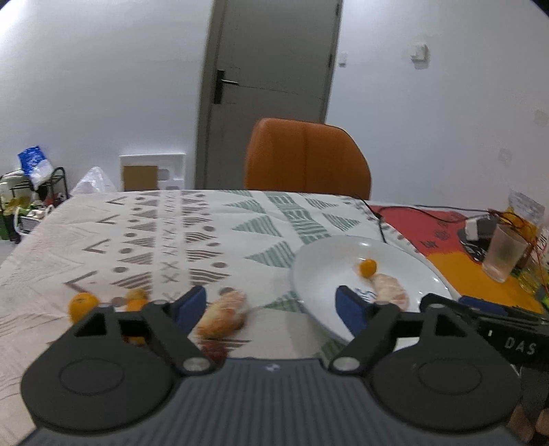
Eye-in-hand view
Query: Distance of the point at (97, 150) from camera < 3 metres?
Result: Yep
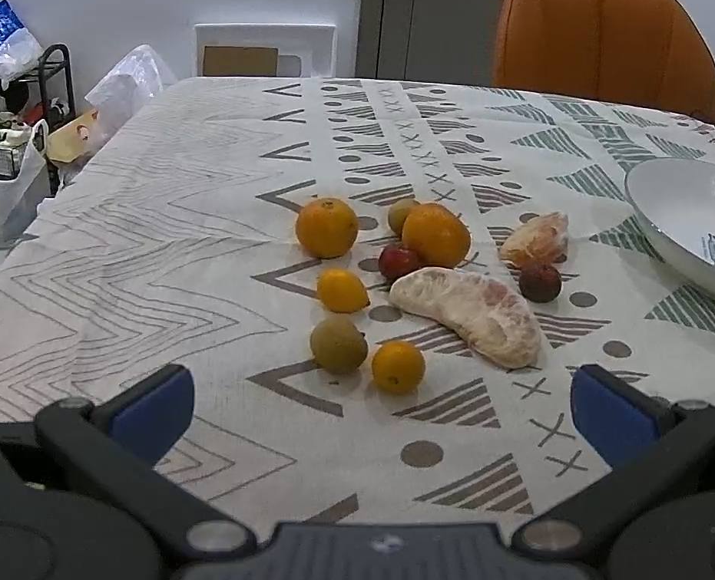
Query: Distance of the point at (334, 486) from camera < 0.14 metres?
Result: Nope
